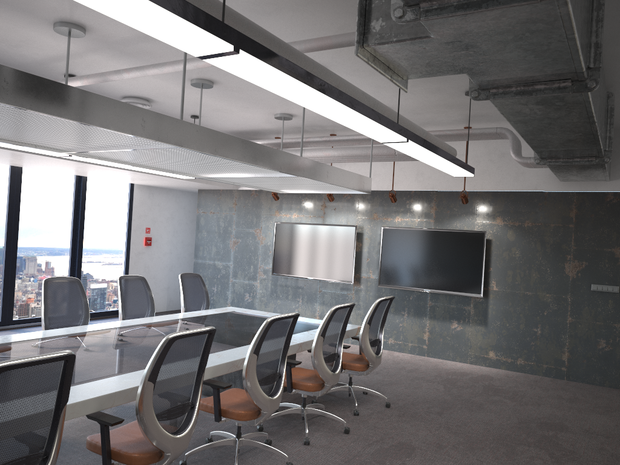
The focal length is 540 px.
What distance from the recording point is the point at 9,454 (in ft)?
7.59

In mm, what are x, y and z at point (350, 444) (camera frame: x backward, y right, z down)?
(-4494, 337, 1776)

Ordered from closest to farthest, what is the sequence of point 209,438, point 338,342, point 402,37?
1. point 402,37
2. point 209,438
3. point 338,342

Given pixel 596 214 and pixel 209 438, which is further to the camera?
pixel 596 214

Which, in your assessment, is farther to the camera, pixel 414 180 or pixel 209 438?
pixel 414 180

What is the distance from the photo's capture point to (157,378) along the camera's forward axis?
291cm

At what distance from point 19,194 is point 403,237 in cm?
610

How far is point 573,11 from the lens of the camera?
218 centimetres

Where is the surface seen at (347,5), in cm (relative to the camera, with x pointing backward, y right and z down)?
(-376, 26, -159)

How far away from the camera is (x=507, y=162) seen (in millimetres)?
7685

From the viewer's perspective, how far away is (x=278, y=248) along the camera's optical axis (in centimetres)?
948

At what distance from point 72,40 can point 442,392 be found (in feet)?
17.5

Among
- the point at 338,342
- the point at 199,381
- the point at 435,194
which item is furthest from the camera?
the point at 435,194

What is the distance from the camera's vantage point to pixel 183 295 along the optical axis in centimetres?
666

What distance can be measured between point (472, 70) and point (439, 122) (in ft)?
14.2

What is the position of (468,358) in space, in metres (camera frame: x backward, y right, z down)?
(-7.86, 2.33, 1.85)

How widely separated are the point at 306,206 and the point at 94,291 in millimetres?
4152

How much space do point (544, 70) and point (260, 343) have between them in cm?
244

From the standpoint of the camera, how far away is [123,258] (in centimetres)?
1026

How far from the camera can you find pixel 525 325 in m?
7.48

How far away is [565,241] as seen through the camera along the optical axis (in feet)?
23.8

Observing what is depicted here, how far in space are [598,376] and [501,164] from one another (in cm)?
311

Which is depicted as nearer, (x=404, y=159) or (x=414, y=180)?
(x=404, y=159)
